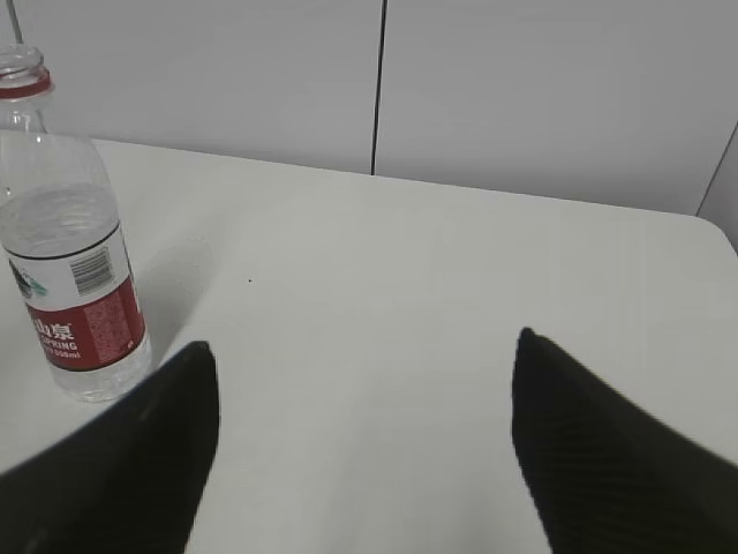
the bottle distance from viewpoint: 0.301 m
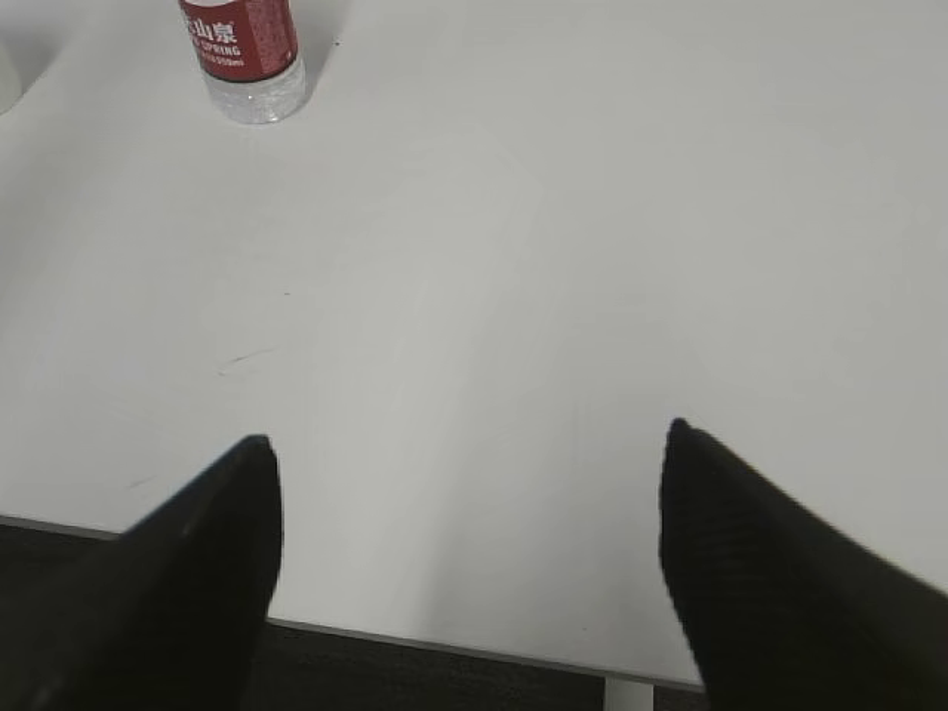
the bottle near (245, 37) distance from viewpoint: 0.419 m
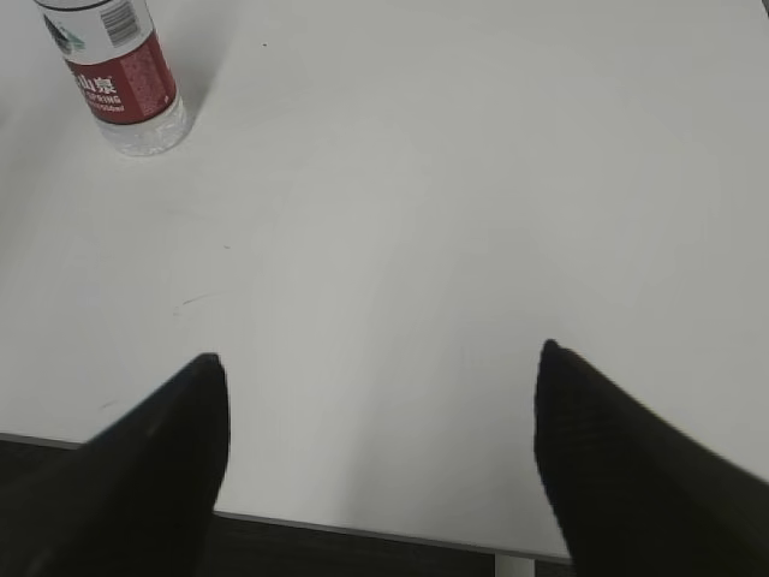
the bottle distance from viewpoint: 0.360 m
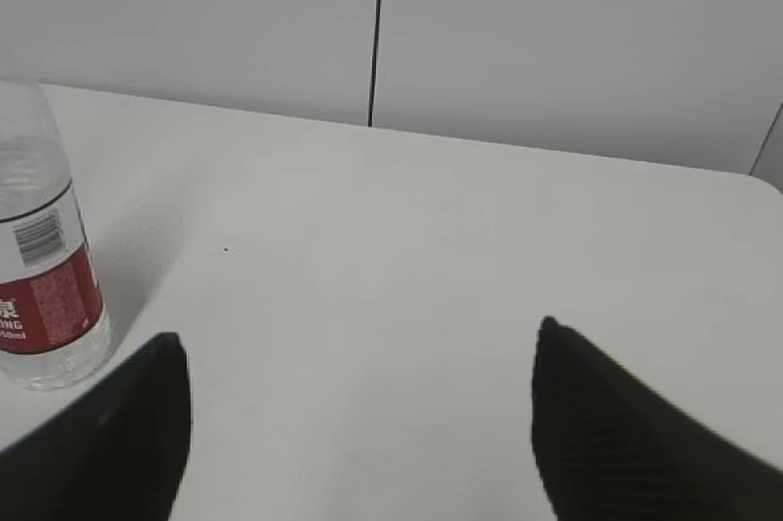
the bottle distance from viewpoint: 0.297 m
